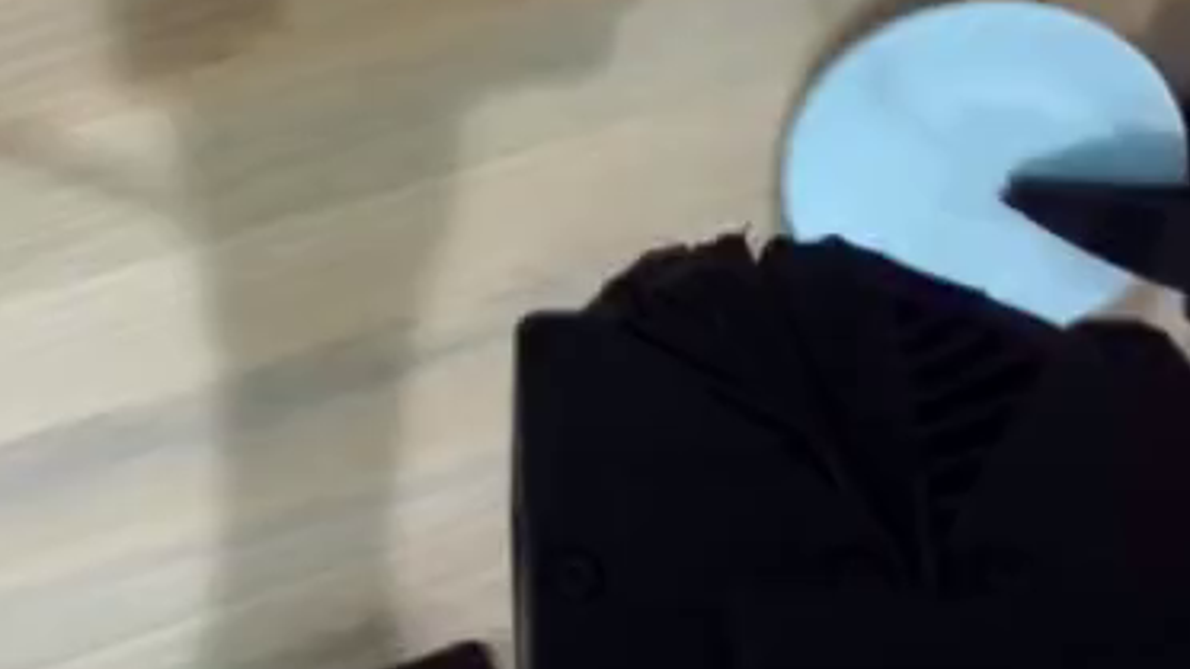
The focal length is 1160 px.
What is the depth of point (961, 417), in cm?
15.0
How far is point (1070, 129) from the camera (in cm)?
35.4
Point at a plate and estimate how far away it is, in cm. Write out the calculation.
Location: (932, 120)
Opposite edges: (807, 73), (1150, 185)
Size in pixels = √((1150 - 807)² + (185 - 73)²) = 361 px
Physical size ≈ 11.0 cm
Distance = focal length × physical size / size in pixels = 1160 × 11.0 / 361 = 35.3 cm
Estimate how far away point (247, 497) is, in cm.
36.9
